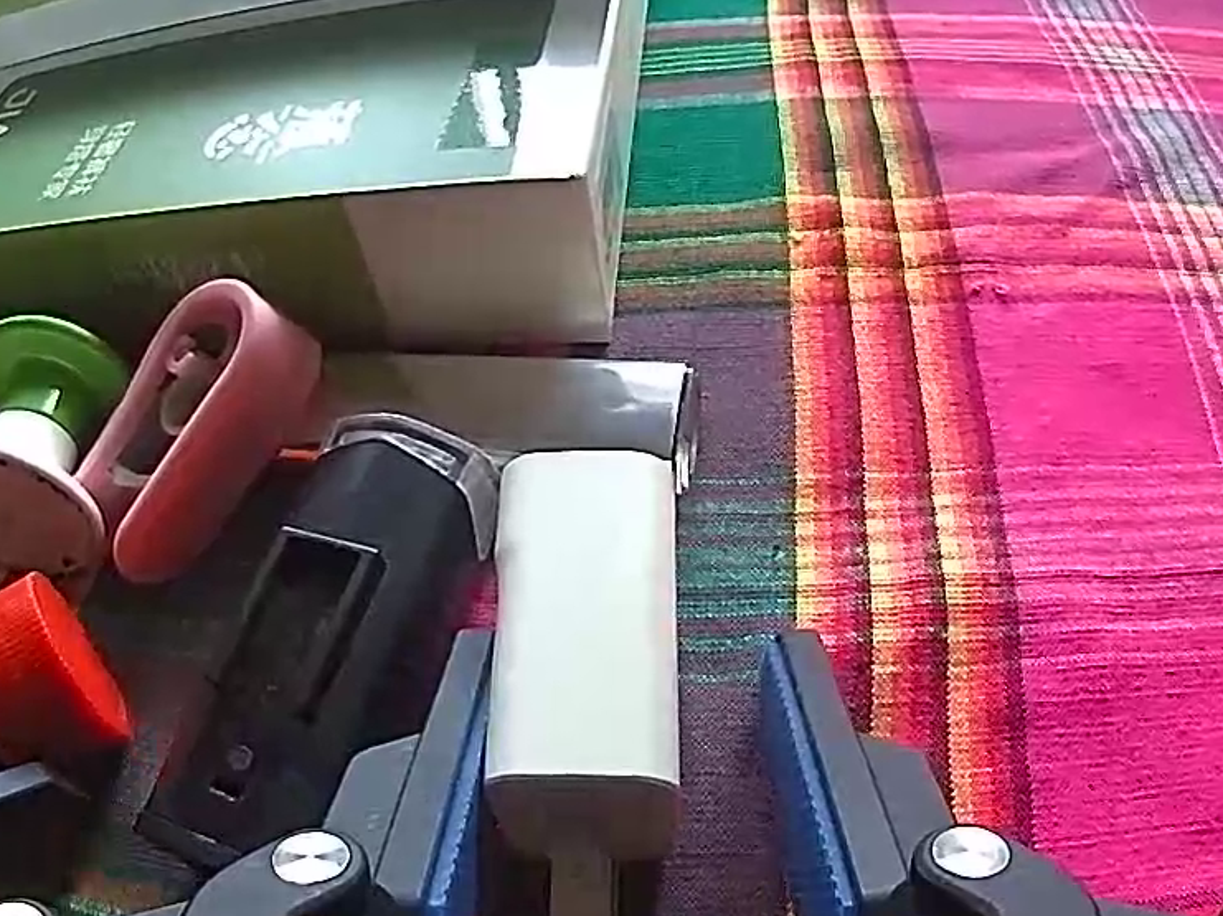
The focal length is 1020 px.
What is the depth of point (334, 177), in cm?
21.1
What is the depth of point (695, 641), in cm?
13.5
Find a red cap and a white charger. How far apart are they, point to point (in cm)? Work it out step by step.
Red cap: at (32, 682), depth ≈ 11.4 cm
White charger: at (581, 689), depth ≈ 9.9 cm
Offset across the image ≈ 7.4 cm
Depth offset = 11.4 - 9.9 = 1.5 cm
Distance = √(offset across the image² + depth offset²) = √(7.4² + 1.5²) = 7.6 cm
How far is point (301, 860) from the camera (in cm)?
7.6
